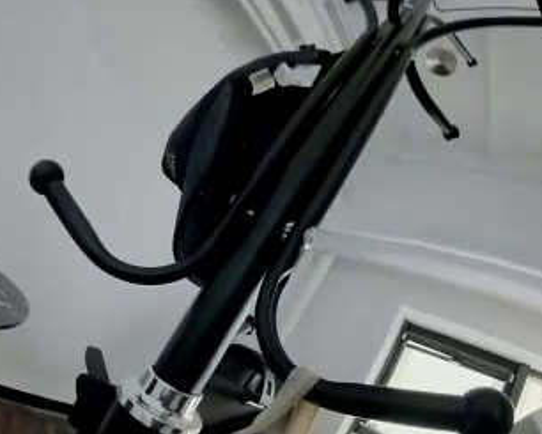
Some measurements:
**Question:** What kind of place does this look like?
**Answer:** Indoors, a room with pale walls

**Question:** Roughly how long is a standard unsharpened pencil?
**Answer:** About 19 cm

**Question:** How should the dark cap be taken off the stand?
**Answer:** Grip it gently and lift it clear of the hook

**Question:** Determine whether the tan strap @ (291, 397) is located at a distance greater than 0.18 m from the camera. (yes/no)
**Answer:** no

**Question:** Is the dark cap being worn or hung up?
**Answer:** Hung up

